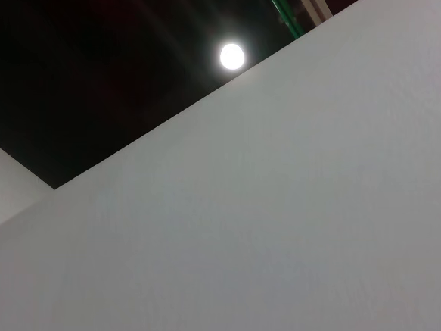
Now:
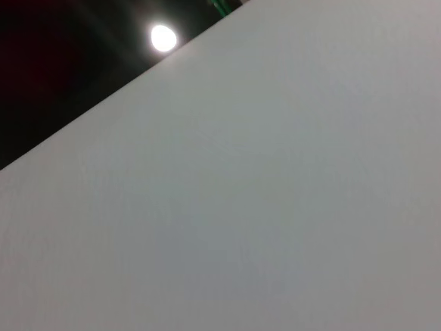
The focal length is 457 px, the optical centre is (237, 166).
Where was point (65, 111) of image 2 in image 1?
[136, 125]
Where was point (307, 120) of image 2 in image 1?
[389, 146]
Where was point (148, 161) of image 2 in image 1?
[218, 179]
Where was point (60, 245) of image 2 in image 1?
[130, 257]
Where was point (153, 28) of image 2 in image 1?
[223, 47]
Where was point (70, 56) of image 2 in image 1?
[145, 72]
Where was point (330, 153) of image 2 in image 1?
[416, 182]
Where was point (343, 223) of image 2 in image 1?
[432, 260]
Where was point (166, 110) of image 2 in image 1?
[237, 128]
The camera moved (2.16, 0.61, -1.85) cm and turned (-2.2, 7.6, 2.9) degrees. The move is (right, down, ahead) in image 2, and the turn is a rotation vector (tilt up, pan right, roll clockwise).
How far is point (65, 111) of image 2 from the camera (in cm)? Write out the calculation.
Same point in image 1: (136, 125)
Lens distortion: small
With the camera's turn undone = (136, 125) rotated by (2.2, -7.6, -2.9) degrees = (67, 112)
Disparity in x = 67 − 65 = 2 px, too small to triangulate
Depth by eye ≈ 386.0 cm
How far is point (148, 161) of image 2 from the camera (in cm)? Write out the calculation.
Same point in image 1: (218, 179)
Lens distortion: small
With the camera's turn undone = (218, 179) rotated by (2.2, -7.6, -2.9) degrees = (157, 164)
Disparity in x = 157 − 148 = 9 px, too small to triangulate
Depth by eye ≈ 92.5 cm
